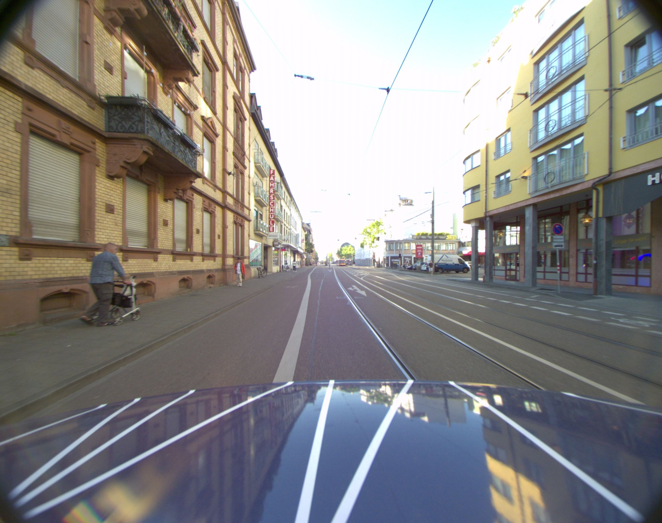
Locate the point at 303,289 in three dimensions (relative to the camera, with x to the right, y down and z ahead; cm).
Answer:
(-176, 155, 1429)

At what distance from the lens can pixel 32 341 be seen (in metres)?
4.31

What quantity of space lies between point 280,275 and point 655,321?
81.2ft

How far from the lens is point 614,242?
39.5 feet

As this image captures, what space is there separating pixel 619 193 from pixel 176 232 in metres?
18.3

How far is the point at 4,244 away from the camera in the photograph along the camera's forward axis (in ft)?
13.7

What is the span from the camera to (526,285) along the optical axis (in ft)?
46.4

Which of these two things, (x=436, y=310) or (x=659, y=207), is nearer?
(x=436, y=310)

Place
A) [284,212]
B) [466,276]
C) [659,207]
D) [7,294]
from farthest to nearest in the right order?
[284,212] > [466,276] > [659,207] > [7,294]

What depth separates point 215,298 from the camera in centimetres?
992

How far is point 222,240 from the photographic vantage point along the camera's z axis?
1325cm

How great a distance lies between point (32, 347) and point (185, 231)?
658 cm

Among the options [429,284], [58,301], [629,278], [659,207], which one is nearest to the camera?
[58,301]

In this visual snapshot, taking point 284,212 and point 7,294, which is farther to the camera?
point 284,212

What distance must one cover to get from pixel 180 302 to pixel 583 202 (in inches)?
823

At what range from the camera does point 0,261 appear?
411cm

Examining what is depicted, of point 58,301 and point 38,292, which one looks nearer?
point 38,292

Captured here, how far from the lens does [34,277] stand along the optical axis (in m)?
4.61

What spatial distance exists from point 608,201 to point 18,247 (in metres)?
18.8

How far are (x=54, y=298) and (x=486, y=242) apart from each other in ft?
70.8

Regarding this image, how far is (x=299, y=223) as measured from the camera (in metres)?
57.9

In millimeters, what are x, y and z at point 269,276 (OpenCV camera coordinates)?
(-6311, 1235, 23334)

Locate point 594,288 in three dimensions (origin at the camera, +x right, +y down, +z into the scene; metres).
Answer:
(11.78, 1.11, 10.43)
